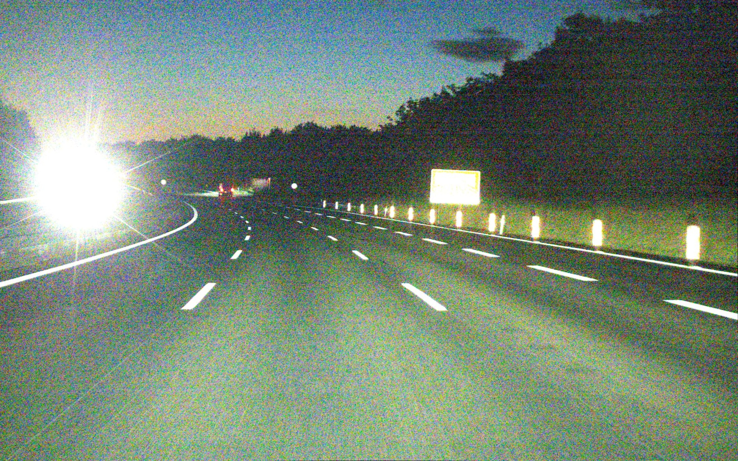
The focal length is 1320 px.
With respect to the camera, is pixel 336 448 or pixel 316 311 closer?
pixel 336 448

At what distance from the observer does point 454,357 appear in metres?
13.5

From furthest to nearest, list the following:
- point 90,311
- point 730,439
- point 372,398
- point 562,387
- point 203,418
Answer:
point 90,311 > point 562,387 > point 372,398 > point 203,418 > point 730,439

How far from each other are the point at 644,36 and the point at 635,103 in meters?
9.50

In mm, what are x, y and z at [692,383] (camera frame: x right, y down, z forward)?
(2846, 1369, 11484)

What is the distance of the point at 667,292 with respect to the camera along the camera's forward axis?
23078 millimetres

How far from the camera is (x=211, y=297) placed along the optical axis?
2135cm

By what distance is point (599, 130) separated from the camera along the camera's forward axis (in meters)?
74.8

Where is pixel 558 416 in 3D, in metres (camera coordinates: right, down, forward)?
(1.41, 1.39, 9.66)

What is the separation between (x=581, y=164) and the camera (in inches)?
2642

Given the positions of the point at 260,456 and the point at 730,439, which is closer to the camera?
the point at 260,456

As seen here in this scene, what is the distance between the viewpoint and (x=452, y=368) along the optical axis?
12.3 metres

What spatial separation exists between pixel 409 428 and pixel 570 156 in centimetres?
5991

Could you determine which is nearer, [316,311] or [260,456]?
[260,456]

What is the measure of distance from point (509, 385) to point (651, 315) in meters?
7.58

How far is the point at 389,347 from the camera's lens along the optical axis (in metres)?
14.4

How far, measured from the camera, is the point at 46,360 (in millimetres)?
12852

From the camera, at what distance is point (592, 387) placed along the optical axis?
11247mm

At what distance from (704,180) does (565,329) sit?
3751 centimetres

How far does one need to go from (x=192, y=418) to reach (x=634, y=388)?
392 centimetres

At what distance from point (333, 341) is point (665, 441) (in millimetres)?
6625

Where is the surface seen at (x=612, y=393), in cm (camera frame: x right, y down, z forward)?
(202, 137, 1084)

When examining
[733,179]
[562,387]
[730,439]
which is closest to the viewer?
[730,439]
